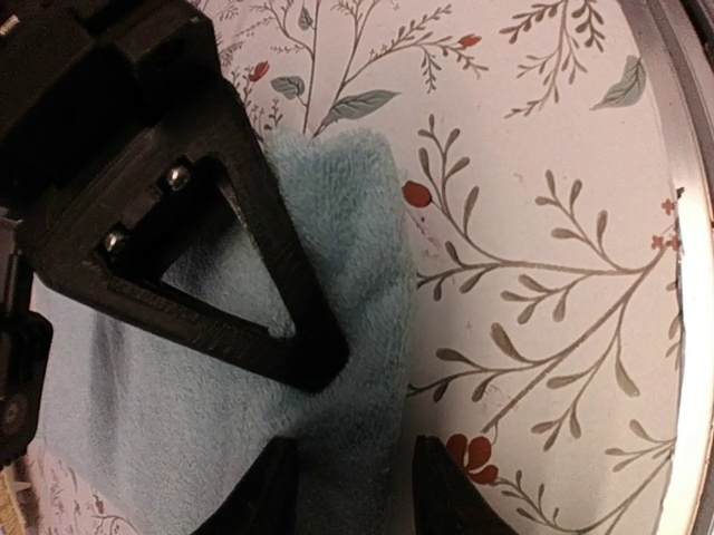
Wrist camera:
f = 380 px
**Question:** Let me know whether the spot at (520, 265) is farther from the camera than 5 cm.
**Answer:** yes

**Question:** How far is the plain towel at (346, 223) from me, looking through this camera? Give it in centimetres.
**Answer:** 11.2

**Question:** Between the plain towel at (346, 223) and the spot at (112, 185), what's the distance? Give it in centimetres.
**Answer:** 6.6

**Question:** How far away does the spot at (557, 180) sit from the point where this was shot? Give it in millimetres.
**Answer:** 93

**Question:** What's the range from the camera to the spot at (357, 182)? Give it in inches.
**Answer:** 4.4

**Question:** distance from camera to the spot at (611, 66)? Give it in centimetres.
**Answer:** 8.8

